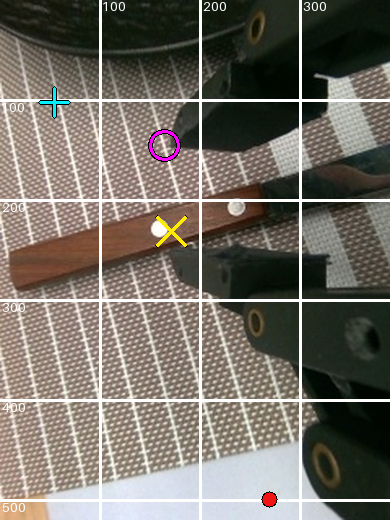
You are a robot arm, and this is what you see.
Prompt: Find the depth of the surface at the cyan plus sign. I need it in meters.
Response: 0.144 meters.

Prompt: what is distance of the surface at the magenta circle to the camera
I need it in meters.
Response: 0.133 meters.

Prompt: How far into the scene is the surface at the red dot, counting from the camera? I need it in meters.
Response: 0.120 meters.

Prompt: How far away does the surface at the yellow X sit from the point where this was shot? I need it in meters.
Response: 0.120 meters.

